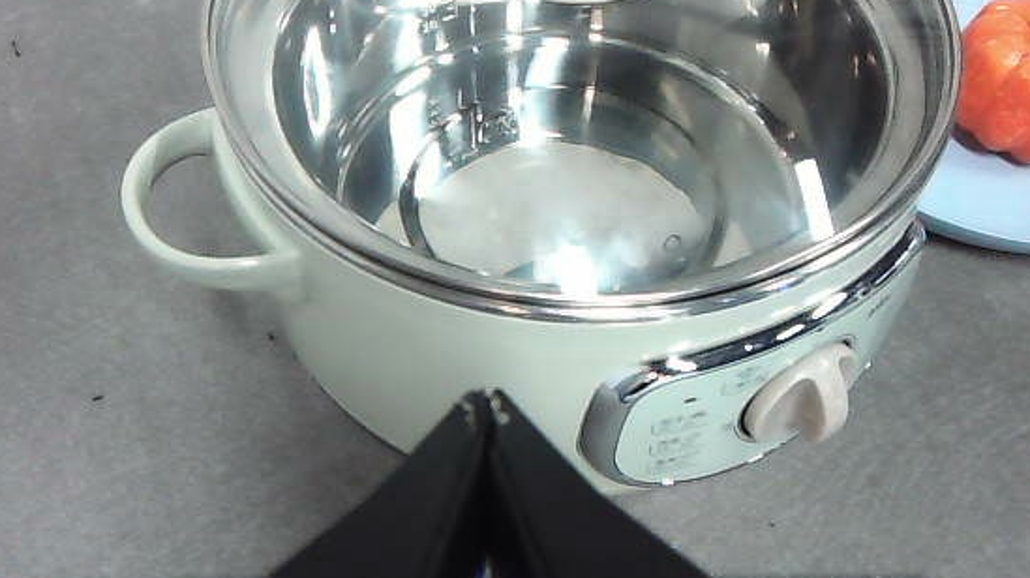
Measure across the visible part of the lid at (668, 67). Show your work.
Real size ≈ 23.1 cm
Edge pixels: (207, 29), (951, 91)
Size in the image = √((951 − 207)² + (91 − 29)²) = 747 px
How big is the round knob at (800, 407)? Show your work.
Real size ≈ 3.7 cm
Edge pixels: (754, 439), (856, 369)
Size in the image = √((856 − 754)² + (439 − 369)²) = 124 px
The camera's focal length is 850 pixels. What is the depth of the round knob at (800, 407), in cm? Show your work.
Depth = focal length × real size / size in the image = 850 × 3.7 / 124 = 25.4 cm
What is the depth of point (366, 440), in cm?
34.4
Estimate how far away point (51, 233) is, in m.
0.410
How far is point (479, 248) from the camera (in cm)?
33.7
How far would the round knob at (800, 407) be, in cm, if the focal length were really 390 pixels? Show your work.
Depth = focal length × real size / size in the image = 390 × 3.7 / 124 = 11.6 cm
